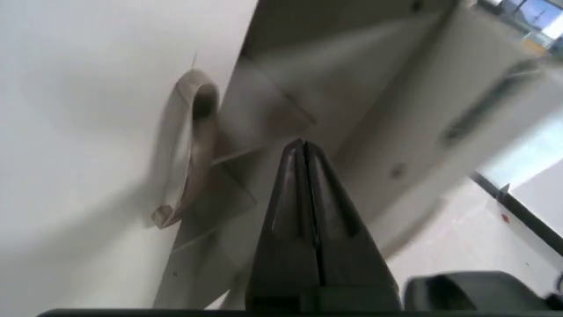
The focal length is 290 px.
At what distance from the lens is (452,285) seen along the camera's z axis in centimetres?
24.9

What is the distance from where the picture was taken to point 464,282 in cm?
24.9

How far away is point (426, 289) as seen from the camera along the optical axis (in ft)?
0.836
